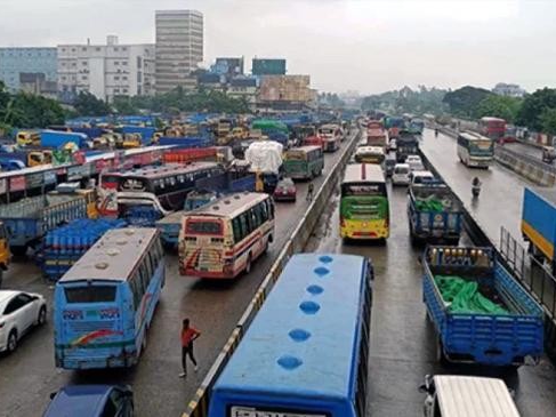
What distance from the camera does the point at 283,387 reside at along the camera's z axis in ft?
24.5

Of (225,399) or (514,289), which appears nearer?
(225,399)

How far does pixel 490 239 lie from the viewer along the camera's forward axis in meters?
25.3

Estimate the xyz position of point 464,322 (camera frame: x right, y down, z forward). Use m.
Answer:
(3.56, 2.18, 13.10)

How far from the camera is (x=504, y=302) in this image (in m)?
16.4

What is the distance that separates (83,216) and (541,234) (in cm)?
1725

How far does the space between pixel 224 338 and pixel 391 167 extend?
35.6m

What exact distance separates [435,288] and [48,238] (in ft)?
38.3

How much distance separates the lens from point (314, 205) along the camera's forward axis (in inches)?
1204

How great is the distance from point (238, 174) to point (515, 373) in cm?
2677

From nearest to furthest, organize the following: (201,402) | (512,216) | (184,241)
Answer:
(201,402)
(184,241)
(512,216)

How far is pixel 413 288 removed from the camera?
812 inches

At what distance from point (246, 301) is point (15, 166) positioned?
1159 inches

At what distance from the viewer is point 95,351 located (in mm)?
13110

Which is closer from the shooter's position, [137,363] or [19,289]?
[137,363]

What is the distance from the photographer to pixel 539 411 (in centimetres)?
1247

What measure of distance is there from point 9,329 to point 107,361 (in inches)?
122

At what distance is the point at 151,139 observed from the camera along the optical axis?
74.3 metres

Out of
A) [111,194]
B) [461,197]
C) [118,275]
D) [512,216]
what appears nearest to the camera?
[118,275]

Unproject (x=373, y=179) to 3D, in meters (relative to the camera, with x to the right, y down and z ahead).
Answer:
(3.73, -1.11, 26.66)

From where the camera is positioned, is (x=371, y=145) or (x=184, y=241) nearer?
(x=184, y=241)

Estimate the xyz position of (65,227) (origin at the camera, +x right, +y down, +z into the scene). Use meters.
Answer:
(-6.68, 0.61, 21.49)

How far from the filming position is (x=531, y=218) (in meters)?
23.1
